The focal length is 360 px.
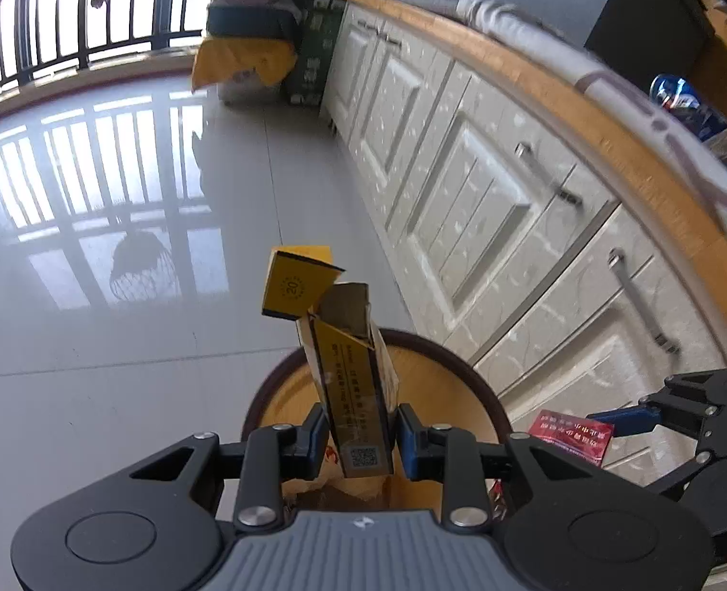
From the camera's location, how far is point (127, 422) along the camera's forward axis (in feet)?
1.426

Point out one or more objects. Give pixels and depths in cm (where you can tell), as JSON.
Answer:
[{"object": "yellow cigarette pack", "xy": [349, 362], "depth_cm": 11.7}, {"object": "red pack", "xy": [572, 437], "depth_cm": 17.3}, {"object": "round bin", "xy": [460, 366], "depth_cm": 33.3}, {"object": "blue crushed can", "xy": [690, 107]}, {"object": "white cabinet", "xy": [484, 208], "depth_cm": 43.3}]

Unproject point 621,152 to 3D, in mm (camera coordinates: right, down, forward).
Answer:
(202, -118, 212)

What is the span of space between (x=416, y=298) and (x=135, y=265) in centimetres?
55.6

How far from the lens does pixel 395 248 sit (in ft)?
2.251

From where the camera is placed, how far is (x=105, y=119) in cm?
95.5

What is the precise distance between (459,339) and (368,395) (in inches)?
16.00

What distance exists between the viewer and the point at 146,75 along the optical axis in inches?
48.80

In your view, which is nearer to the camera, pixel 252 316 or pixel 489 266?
pixel 489 266

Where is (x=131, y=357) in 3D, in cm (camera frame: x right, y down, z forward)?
(-38.8, 9.5, 50.1)

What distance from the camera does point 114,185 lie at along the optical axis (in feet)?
2.447

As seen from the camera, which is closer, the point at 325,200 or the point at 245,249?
the point at 245,249

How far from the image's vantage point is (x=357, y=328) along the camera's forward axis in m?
0.119

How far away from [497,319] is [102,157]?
3.699ft

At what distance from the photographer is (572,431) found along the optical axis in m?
0.177

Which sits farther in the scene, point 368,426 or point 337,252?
point 337,252

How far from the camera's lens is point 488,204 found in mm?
423

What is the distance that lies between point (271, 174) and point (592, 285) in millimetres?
810
